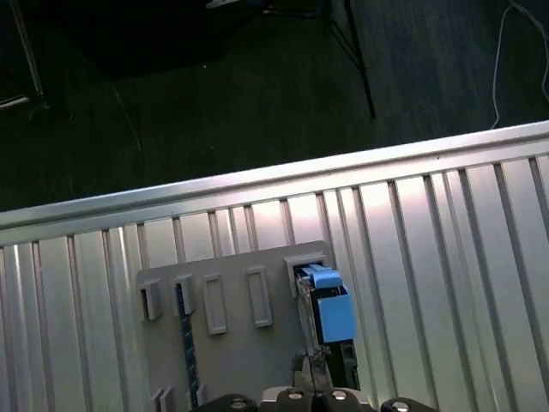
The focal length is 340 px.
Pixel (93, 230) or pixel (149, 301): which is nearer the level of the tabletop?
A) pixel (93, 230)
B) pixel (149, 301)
A
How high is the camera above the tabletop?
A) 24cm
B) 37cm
B
